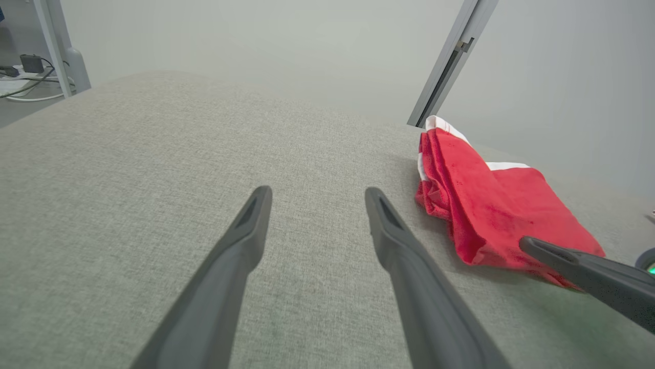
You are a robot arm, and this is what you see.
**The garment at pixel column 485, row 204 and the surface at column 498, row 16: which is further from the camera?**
The surface at column 498, row 16, it's more distant.

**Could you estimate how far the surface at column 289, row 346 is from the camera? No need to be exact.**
About 5 inches.

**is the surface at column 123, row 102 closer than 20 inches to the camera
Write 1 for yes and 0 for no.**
1

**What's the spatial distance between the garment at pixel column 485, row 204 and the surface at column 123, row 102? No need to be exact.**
About 16 inches apart.

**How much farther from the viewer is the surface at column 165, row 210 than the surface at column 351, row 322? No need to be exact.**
The gap is 1 inch.

